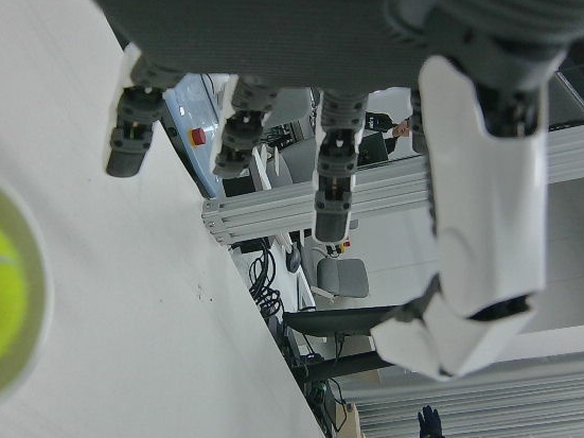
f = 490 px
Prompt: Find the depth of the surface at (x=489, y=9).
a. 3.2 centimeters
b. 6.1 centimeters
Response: b

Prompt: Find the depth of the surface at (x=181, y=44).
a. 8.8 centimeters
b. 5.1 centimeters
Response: a

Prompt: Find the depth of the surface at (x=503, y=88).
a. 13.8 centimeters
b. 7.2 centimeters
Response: b

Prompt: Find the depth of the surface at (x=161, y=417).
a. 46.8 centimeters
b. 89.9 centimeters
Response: a

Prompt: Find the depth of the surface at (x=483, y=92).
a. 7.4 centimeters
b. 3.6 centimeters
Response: a

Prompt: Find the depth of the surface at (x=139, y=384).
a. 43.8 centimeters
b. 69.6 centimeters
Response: a

